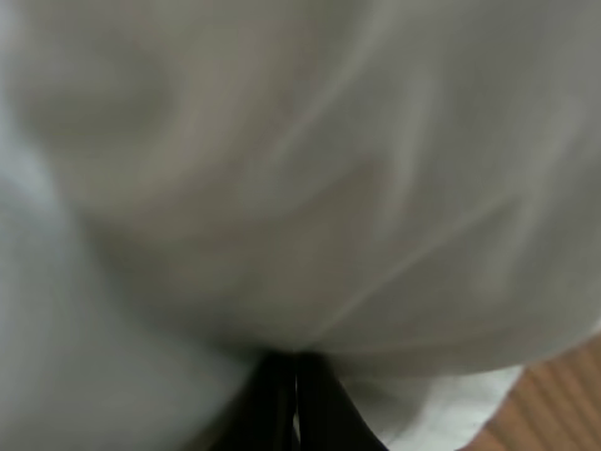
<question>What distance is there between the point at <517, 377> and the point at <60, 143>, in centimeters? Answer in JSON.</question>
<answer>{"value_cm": 19.4}</answer>
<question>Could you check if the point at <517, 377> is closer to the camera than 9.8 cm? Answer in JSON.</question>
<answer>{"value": false}</answer>
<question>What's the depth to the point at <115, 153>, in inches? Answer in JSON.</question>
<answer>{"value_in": 3.7}</answer>
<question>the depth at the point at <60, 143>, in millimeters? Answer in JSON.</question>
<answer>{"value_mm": 90}</answer>
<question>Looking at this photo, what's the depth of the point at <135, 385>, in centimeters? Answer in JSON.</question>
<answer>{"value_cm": 10.5}</answer>
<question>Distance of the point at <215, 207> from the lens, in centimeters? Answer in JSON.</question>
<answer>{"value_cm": 10.0}</answer>
